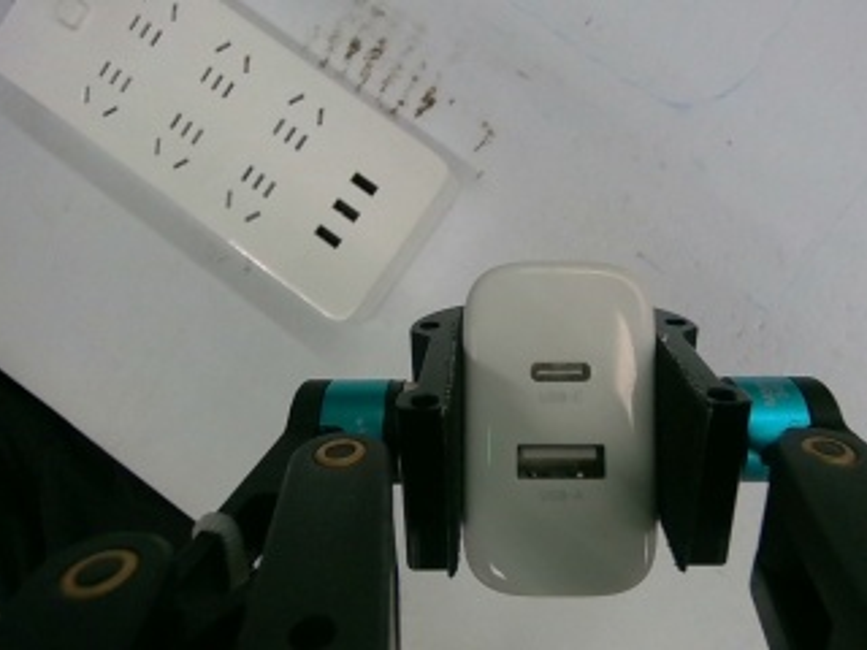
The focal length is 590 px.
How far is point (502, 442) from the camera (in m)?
0.10
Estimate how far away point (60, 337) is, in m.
0.30
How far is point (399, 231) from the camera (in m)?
0.26
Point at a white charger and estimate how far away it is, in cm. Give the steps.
Location: (556, 318)
Endpoints: (559, 264), (559, 594)
Size in the image = 594 - 264 = 330 px
Physical size ~ 5.4 cm
Distance = focal length * physical size / size in the image = 590 * 5.4 / 330 = 9.7 cm
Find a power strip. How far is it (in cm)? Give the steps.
Location: (266, 150)
Endpoints: (164, 194), (277, 41)
Size in the image = sqrt((277 - 164)**2 + (194 - 41)**2) = 190 px
Physical size ~ 8.5 cm
Distance = focal length * physical size / size in the image = 590 * 8.5 / 190 = 26.4 cm
